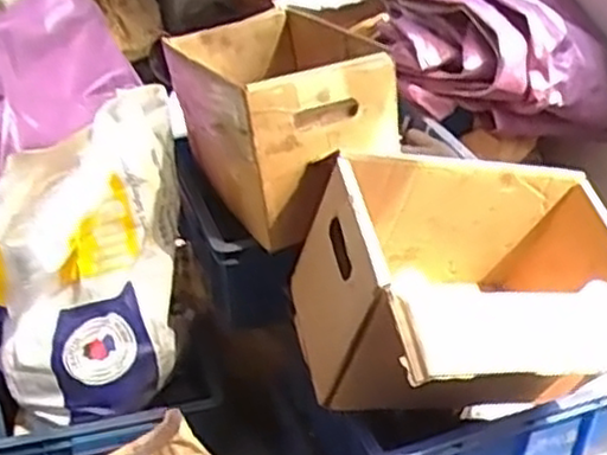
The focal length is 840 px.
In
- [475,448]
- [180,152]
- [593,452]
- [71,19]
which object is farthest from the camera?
[71,19]

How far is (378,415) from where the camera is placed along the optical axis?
92.2cm

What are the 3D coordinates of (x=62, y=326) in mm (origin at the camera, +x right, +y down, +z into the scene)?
(-289, 119, 1025)

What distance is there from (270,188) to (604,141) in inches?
26.85

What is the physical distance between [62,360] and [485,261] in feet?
1.747

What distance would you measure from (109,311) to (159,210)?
13.6 cm

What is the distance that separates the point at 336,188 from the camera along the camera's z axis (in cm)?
87.0

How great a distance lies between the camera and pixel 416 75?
1.267 m

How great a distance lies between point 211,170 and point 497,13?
0.467 m

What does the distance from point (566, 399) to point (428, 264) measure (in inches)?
8.84

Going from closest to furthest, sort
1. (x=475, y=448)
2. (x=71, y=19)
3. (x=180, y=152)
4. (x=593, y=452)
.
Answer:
(x=475, y=448), (x=593, y=452), (x=180, y=152), (x=71, y=19)

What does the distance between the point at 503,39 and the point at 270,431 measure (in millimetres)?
627

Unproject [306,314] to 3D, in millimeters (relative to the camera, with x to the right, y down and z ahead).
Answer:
(3, 97, 937)

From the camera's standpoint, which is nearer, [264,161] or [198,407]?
[264,161]

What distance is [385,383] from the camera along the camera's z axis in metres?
0.879

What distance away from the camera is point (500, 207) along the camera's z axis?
0.969 m

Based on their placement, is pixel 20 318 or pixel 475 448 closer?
pixel 475 448

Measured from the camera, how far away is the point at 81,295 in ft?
3.401

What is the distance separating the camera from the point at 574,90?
1.234 meters

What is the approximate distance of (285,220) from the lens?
0.971m

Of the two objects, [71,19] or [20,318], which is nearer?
[20,318]

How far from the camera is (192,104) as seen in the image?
3.592 feet

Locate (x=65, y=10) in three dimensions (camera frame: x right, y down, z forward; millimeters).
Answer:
(-386, -354, 1392)
